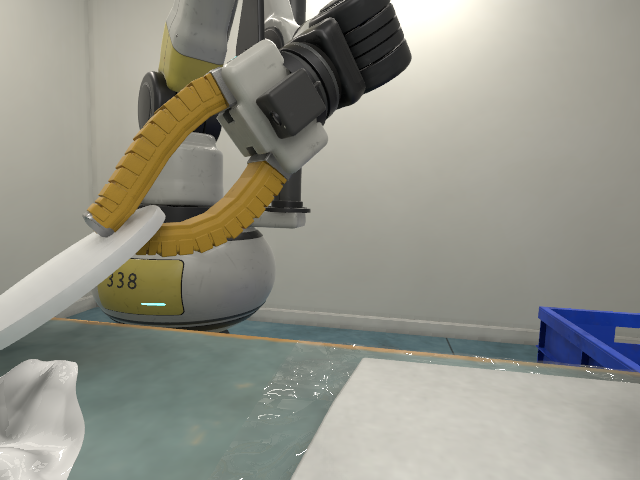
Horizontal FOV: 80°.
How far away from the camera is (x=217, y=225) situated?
0.26m

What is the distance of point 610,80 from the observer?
2.20 m

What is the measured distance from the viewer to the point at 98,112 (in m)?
2.78

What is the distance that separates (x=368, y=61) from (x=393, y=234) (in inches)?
87.71

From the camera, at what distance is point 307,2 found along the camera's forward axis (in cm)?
245.4

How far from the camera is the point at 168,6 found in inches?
103.04

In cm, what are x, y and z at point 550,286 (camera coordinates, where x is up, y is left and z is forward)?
(-28.8, -143.0, 235.5)

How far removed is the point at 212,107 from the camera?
254 mm

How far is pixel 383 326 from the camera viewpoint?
2.54m

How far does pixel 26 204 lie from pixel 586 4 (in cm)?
352.7

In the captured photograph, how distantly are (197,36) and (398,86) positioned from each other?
2057 millimetres

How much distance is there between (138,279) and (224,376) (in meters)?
0.45

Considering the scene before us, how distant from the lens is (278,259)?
264.4 centimetres

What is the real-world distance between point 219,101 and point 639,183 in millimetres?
2770

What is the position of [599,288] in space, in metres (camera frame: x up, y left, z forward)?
(-0.295, -1.699, 2.308)

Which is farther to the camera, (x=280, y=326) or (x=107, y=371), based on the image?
(x=280, y=326)

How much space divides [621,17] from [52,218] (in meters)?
3.68

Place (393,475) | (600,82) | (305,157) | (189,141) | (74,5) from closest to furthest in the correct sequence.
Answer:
(393,475) < (305,157) < (189,141) < (600,82) < (74,5)

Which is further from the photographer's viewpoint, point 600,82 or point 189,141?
point 600,82

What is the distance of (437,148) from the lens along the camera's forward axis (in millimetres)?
2397

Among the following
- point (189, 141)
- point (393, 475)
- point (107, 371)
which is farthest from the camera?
point (189, 141)

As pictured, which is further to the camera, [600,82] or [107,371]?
[600,82]

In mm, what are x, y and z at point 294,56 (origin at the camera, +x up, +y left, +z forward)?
(134, 19, 276)
